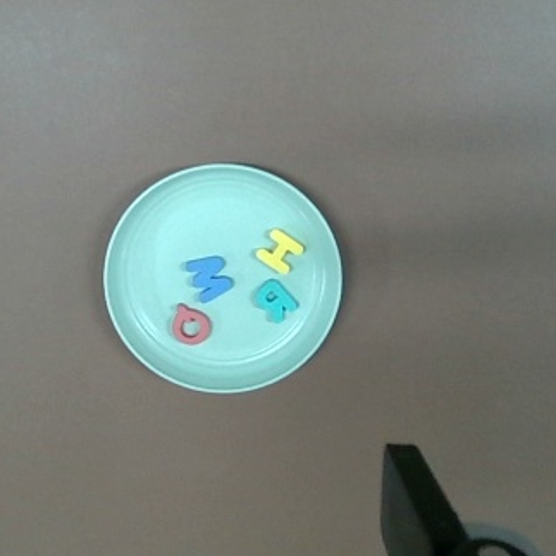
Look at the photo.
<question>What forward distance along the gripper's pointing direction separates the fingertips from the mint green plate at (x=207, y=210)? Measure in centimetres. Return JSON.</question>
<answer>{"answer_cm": 41.1}</answer>
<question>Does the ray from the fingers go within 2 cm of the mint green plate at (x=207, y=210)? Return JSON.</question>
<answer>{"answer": false}</answer>
